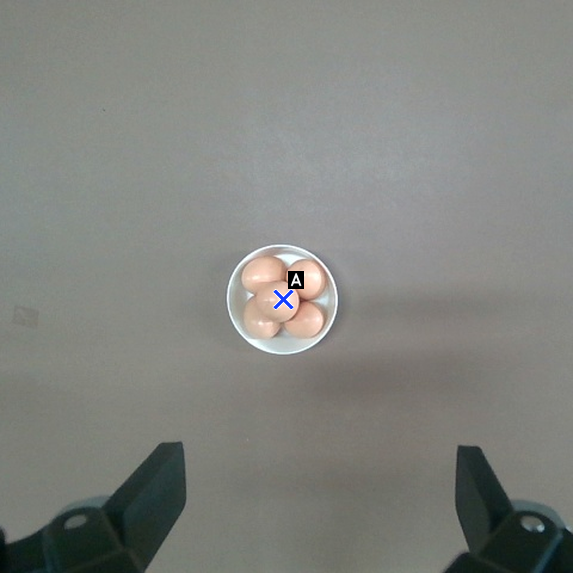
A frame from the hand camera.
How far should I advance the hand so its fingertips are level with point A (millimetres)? 310 millimetres
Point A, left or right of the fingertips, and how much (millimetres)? 60 millimetres to the left
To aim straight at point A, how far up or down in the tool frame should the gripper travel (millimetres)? 13 millimetres up
